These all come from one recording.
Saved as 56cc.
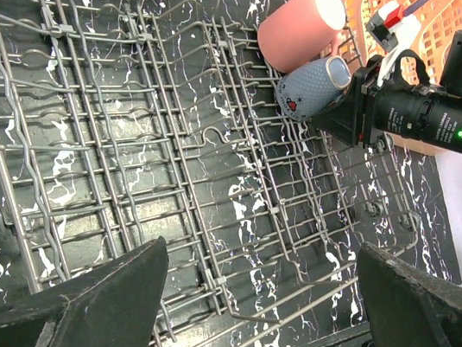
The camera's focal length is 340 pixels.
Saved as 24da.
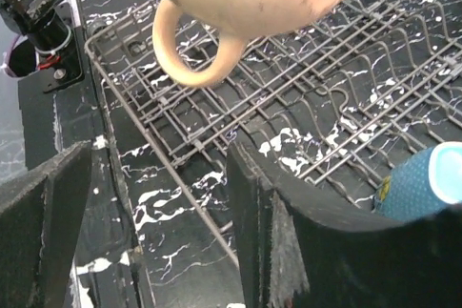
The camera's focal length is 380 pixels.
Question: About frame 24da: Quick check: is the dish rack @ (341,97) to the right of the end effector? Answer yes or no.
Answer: Yes

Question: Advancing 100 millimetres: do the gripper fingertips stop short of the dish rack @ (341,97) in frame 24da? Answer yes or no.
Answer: Yes

